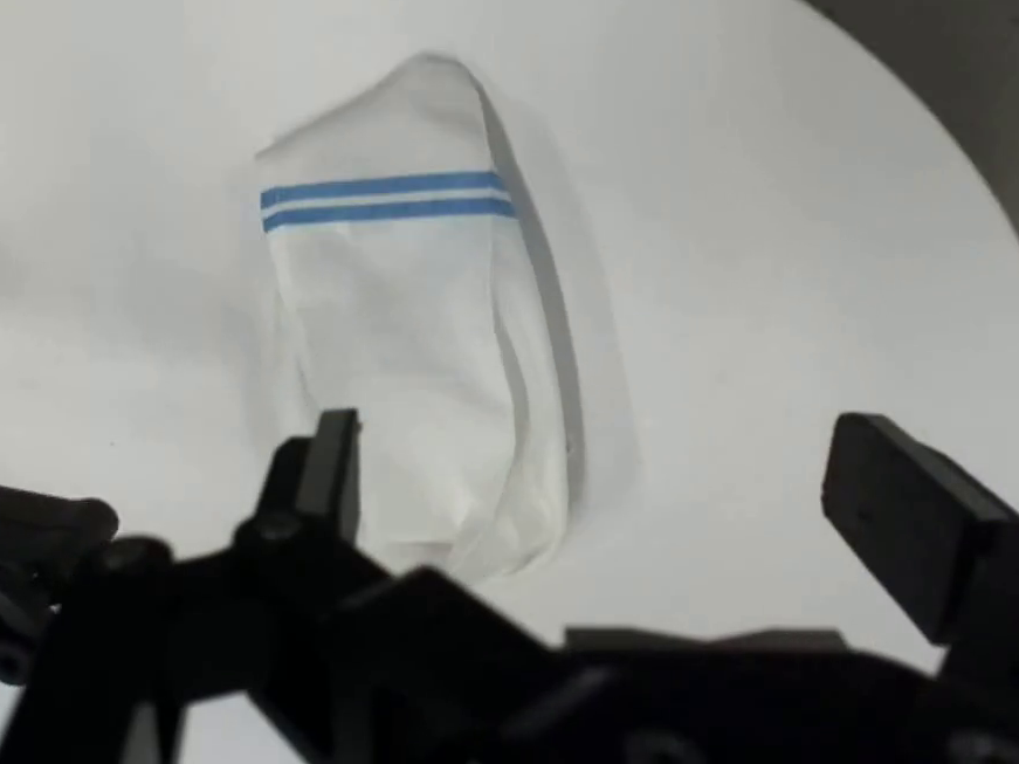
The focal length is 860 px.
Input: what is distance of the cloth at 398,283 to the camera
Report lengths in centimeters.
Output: 49.5 centimeters
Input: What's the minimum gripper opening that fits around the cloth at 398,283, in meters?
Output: 0.176 meters
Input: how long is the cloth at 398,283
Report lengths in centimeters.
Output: 31.0 centimeters
